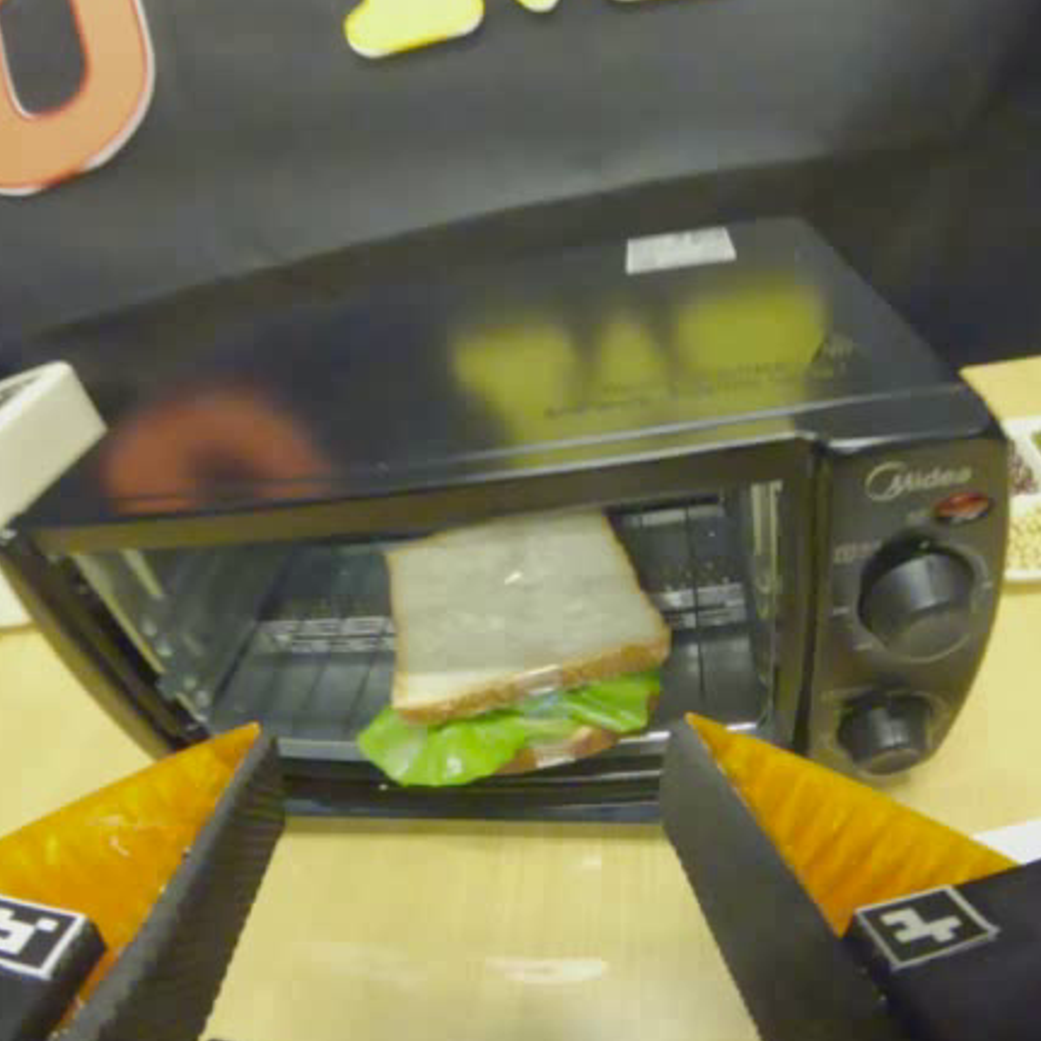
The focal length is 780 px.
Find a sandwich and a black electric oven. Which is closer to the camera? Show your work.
Sandwich: at (527, 621), depth ~ 32.2 cm
Black electric oven: at (677, 380), depth ~ 24.4 cm
Comparison: 24.4 < 32.2
Closer to the camera: black electric oven
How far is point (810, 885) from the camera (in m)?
0.081
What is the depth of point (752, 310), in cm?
28.1
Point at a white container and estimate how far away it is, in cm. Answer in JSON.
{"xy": [1, 448], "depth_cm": 51.6}
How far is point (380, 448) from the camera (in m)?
0.256
